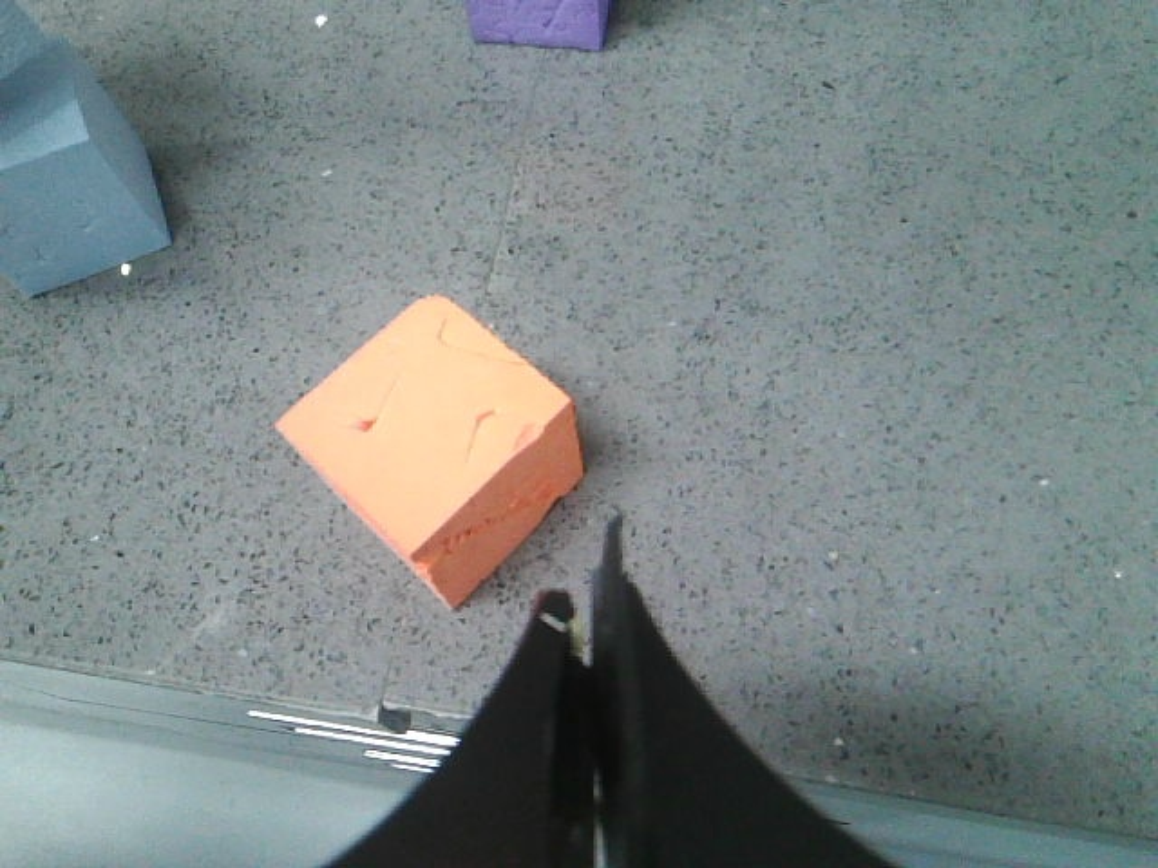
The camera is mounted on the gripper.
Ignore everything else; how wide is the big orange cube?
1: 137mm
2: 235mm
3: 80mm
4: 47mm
3: 80mm
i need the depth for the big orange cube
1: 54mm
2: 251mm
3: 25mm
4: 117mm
2: 251mm
